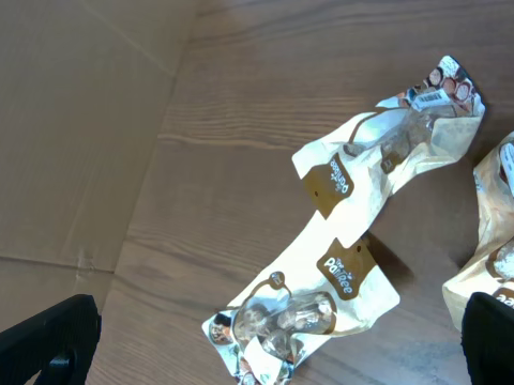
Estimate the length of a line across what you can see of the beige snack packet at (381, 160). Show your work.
Actual span ≈ 20.9 cm
Opposite edges: (315, 203), (480, 97)
Span in pixels = √((480 − 315)² + (203 − 97)²) = 196 px
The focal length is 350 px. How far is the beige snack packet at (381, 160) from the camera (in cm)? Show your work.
Distance from the camera = focal length × actual span / span in pixels = 350 × 20.9 / 196 = 37.3 cm
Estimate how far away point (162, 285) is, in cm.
54.6
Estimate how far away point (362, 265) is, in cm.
37.7
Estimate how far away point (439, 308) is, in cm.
35.1
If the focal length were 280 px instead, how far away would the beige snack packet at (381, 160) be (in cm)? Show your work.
Distance from the camera = focal length × actual span / span in pixels = 280 × 20.9 / 196 = 29.9 cm
